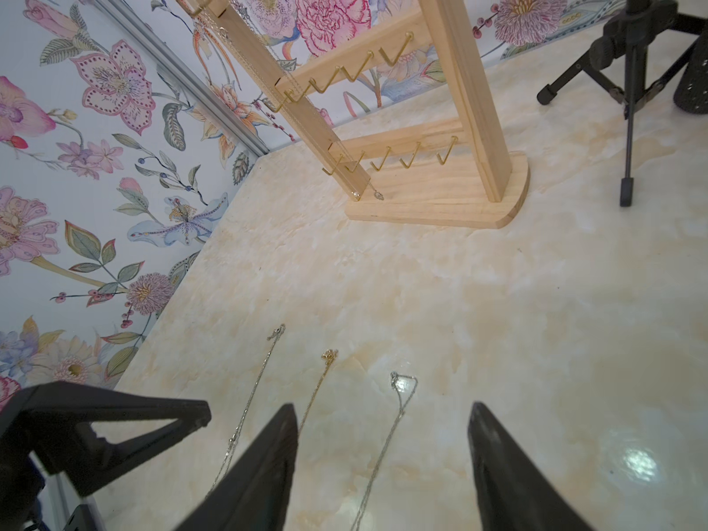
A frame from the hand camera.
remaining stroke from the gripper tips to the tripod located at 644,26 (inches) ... 7.8
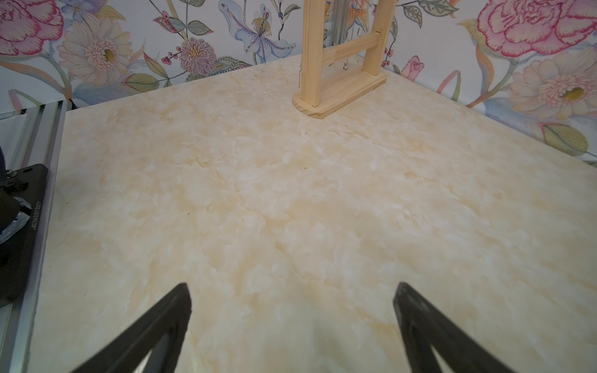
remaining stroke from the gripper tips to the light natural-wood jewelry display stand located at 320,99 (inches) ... 15.7
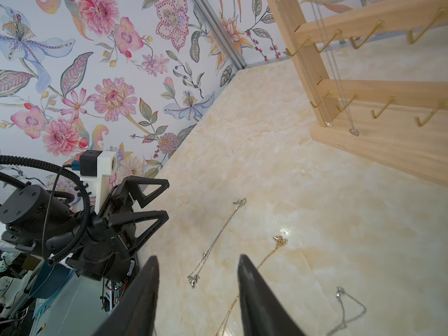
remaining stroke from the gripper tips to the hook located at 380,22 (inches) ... 5.9
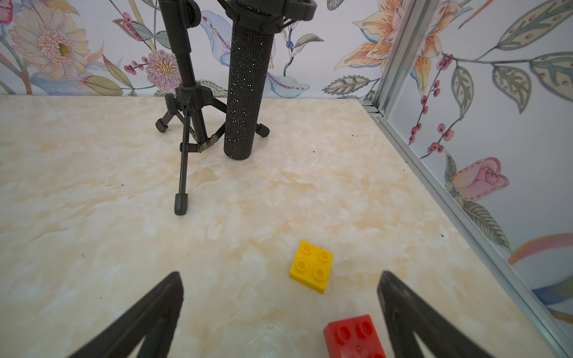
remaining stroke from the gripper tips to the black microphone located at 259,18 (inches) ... 5.4
